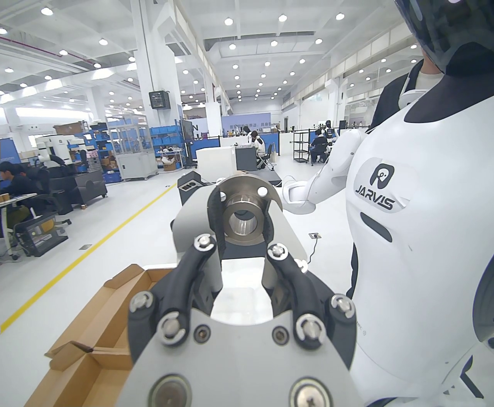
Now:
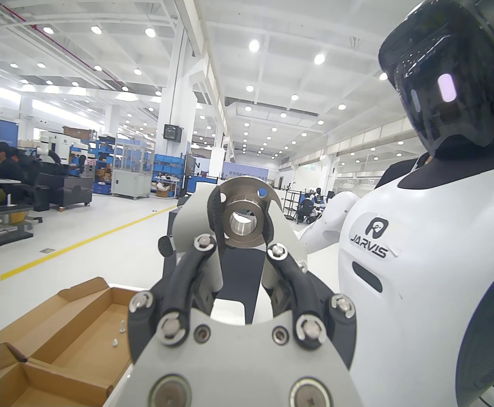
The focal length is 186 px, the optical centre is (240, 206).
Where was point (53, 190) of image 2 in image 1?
[69, 191]
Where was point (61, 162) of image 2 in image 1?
[65, 162]
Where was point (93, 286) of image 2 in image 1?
[131, 272]
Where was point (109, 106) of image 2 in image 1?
[88, 90]
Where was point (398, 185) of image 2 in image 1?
[404, 119]
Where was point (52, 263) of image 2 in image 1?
[94, 256]
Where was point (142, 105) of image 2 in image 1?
[120, 78]
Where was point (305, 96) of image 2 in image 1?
[295, 13]
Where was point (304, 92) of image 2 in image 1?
[293, 9]
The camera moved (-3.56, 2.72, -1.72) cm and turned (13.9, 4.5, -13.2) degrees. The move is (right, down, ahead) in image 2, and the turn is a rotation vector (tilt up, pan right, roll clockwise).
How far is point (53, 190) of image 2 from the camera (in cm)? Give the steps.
Same point in image 1: (69, 191)
Lens distortion: too large to triangulate
Depth by eye ≈ 346.0 cm
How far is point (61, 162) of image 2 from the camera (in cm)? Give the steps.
Same point in image 1: (65, 162)
Lens distortion: too large to triangulate
Depth by eye ≈ 365.4 cm
